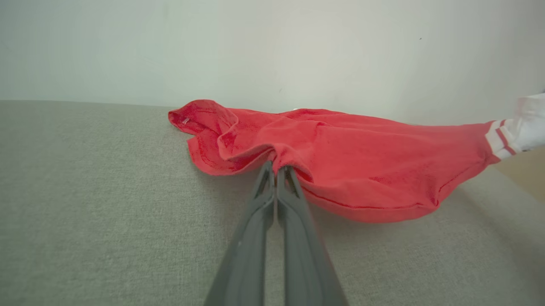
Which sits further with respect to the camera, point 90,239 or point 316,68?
point 316,68

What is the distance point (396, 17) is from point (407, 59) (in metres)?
0.135

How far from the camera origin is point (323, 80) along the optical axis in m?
0.572

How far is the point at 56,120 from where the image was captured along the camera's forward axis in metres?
0.261

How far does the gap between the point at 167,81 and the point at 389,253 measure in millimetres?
534

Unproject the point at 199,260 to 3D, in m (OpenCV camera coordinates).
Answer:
(-0.059, 0.079, 0.163)

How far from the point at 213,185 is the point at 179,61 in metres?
0.372

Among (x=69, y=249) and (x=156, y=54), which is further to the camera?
(x=156, y=54)

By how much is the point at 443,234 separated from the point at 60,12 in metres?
0.722

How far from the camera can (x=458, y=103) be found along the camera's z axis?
75.9 centimetres

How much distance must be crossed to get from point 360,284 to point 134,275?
18.5 cm

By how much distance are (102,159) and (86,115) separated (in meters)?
0.119

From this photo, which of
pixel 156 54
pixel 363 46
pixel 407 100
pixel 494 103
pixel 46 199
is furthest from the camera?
pixel 494 103

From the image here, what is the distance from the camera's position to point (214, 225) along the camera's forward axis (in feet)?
0.614

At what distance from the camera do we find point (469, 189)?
348mm

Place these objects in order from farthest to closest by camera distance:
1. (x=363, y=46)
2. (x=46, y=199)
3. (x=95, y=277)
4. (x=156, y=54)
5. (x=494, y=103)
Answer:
(x=494, y=103)
(x=363, y=46)
(x=156, y=54)
(x=46, y=199)
(x=95, y=277)

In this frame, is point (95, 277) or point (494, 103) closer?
point (95, 277)

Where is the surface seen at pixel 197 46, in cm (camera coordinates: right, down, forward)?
(-16.7, -25.5, 44.6)

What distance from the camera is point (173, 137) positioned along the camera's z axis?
0.275 m

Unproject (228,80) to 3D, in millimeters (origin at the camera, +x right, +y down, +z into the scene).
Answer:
(-110, -204, 506)

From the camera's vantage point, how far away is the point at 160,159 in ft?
0.772

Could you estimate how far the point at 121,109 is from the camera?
0.313 m

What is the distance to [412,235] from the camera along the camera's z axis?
0.234 m
